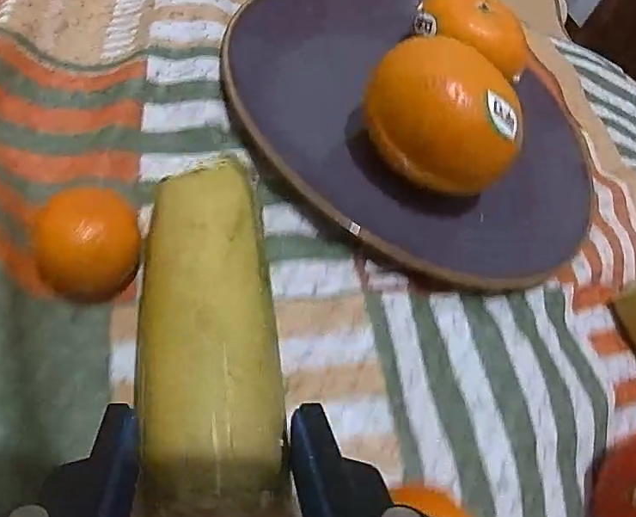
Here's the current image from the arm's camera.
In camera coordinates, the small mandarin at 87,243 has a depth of 14.2 cm.
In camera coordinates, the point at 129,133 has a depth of 19.1 cm.
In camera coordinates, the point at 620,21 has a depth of 176.5 cm.
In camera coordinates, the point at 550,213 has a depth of 23.9 cm.
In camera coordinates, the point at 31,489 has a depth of 10.3 cm.
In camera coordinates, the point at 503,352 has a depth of 18.6 cm.
